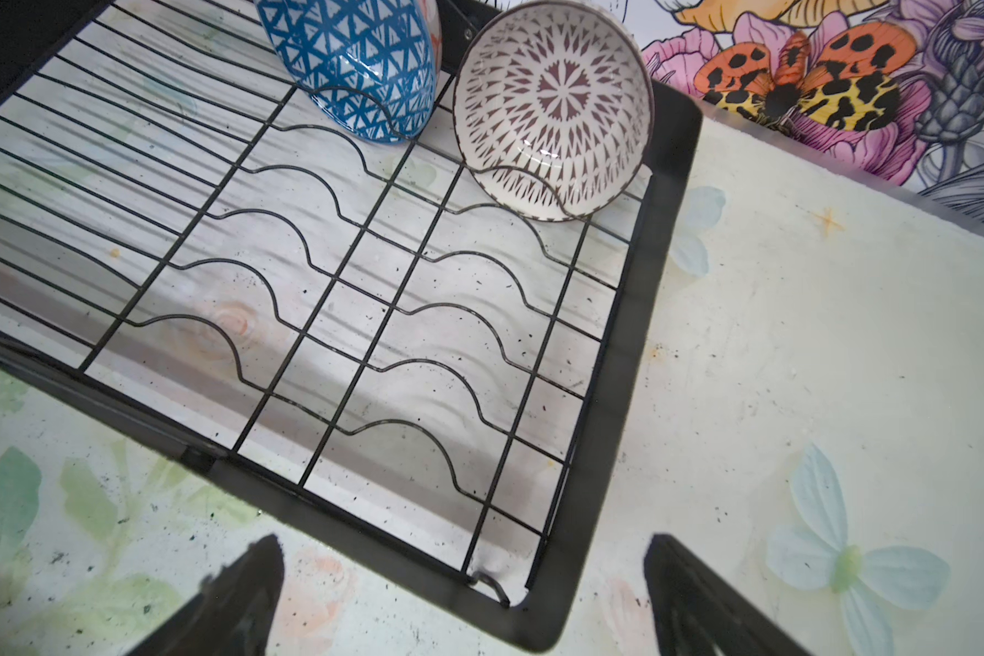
(1) Right or left: which way to slide the gripper toward the black dish rack located at <33, 42>?
1: right
2: left
Solution: 2: left
(2) fingertips to the black dish rack located at <33, 42>, forward component along the gripper's pointing direction only?
1: 23.2 cm
2: 41.6 cm
Solution: 1: 23.2 cm
